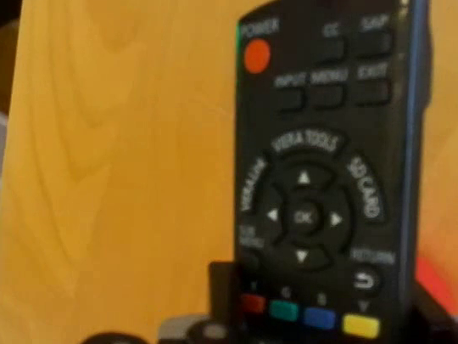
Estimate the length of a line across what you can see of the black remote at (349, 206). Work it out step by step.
Real size ≈ 4.4 cm
Opposite edges: (235, 205), (417, 208)
Apparent size = √((417 - 235)² + (208 - 205)²) = 182 px
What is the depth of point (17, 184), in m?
0.376
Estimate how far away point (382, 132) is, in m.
0.131
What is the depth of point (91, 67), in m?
0.306
